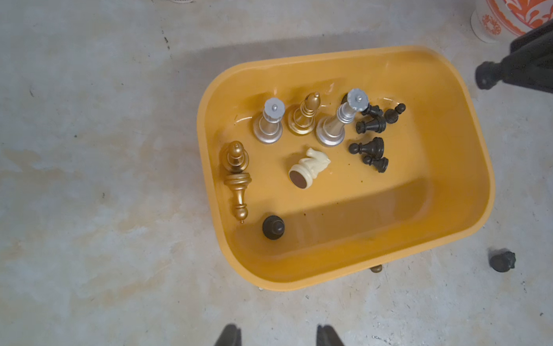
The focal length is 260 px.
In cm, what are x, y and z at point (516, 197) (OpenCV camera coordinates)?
(28.1, 2.8, 31.8)

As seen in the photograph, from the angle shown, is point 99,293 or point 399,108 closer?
point 99,293

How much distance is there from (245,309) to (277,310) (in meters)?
0.03

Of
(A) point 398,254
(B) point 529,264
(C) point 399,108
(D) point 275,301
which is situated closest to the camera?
(A) point 398,254

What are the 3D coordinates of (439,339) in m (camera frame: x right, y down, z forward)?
(0.162, 0.156, 0.263)

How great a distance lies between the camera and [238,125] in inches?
10.24

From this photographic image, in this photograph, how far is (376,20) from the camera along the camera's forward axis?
0.33 m

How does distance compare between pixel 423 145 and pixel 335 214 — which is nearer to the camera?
pixel 335 214

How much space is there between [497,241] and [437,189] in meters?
0.10

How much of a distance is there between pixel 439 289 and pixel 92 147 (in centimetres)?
35.9

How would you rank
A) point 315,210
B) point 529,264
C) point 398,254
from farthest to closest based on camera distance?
point 529,264, point 315,210, point 398,254

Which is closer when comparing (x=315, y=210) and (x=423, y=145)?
(x=315, y=210)

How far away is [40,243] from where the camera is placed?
20.7cm

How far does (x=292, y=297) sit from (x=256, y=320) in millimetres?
37

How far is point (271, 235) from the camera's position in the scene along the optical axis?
240 millimetres

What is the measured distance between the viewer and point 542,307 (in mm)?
297

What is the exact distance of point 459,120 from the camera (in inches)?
10.00

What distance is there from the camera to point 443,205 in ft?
0.88

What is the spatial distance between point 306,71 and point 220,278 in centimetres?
18.6

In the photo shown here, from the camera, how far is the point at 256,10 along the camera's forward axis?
0.29 meters

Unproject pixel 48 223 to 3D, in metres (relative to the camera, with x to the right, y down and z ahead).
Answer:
(-0.189, 0.039, 0.211)

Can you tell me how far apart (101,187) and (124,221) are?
3.4 centimetres

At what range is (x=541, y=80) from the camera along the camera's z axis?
141 mm
